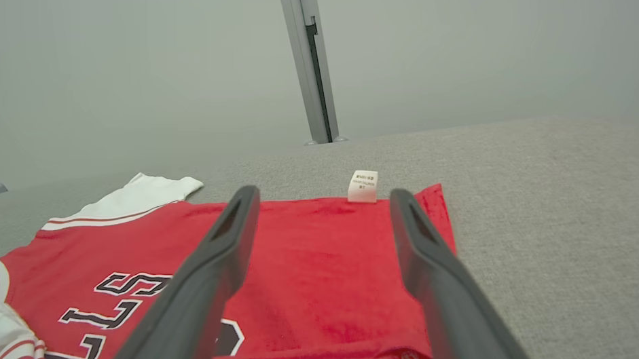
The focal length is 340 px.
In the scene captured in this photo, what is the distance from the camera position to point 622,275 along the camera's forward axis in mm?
197

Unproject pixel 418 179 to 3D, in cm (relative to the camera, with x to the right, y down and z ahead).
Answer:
(9.7, 0.0, 32.3)

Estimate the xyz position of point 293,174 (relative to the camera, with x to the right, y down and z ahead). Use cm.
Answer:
(-3.1, -0.6, 38.2)

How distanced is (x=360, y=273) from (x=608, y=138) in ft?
1.062

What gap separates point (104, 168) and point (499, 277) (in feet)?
3.169

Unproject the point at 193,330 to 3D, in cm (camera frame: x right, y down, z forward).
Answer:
(-2.4, 2.9, 6.3)

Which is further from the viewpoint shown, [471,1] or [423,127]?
[423,127]

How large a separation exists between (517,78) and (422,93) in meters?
0.183

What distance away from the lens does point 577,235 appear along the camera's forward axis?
231 millimetres

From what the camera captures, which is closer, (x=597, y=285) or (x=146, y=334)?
(x=146, y=334)

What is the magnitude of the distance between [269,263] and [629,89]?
77.5 centimetres

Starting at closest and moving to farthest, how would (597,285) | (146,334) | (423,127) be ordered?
(146,334)
(597,285)
(423,127)

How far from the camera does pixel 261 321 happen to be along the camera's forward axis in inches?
8.42

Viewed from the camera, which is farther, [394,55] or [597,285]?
[394,55]

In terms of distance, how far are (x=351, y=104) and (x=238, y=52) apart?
10.04 inches

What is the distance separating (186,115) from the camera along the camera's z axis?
767 millimetres

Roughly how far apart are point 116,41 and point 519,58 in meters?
0.817

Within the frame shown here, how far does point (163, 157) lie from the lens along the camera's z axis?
2.748 ft

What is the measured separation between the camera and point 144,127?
80.1cm

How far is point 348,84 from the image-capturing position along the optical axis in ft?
2.255

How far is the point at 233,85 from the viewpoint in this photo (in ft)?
2.342

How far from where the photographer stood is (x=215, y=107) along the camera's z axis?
0.747 meters

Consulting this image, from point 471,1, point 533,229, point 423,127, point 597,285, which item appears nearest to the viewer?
point 597,285
